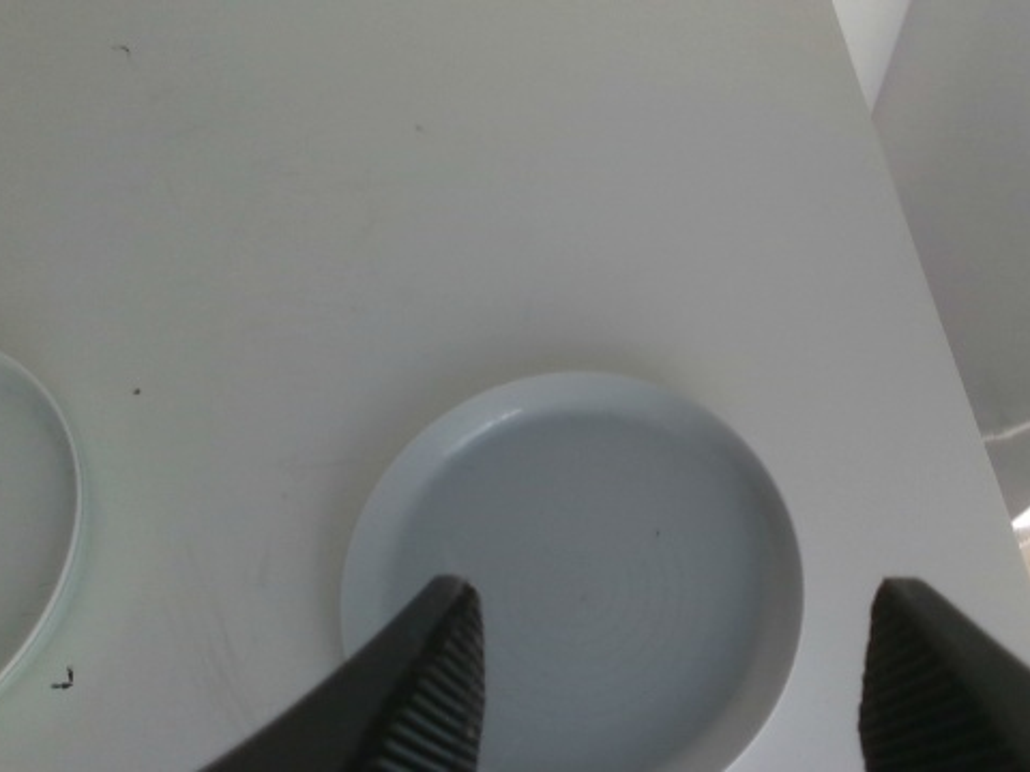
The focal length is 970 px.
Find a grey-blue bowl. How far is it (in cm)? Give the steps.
Position in the image: (576, 562)
Opposite edges: (344, 571), (801, 571)
Apparent span = 801 − 344 = 457 px
Physical span ≈ 18.9 cm
Distance from the camera = focal length × physical span ÷ apparent span = 970 × 18.9 ÷ 457 = 40.1 cm
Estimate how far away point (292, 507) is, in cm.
43.5
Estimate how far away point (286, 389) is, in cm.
45.7
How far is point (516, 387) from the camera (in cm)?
43.1
